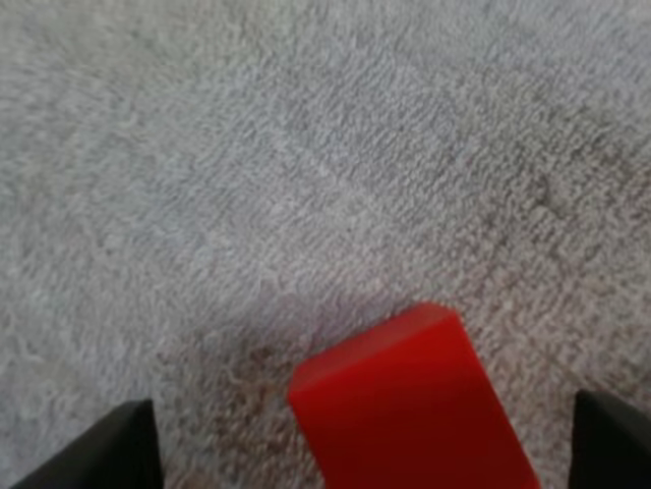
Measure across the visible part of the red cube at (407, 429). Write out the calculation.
Physical size: about 3.9 cm
Opposite edges: (321, 471), (492, 389)
Size in the image = sqrt((492 - 321)^2 + (471 - 389)^2) = 190 px
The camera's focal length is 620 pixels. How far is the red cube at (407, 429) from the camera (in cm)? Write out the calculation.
Distance = focal length * physical size / size in the image = 620 * 3.9 / 190 = 12.7 cm
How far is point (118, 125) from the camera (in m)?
0.16
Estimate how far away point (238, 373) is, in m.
0.16
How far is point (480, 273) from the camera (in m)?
0.16
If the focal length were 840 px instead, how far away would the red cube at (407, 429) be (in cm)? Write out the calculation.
Distance = focal length * physical size / size in the image = 840 * 3.9 / 190 = 17.2 cm
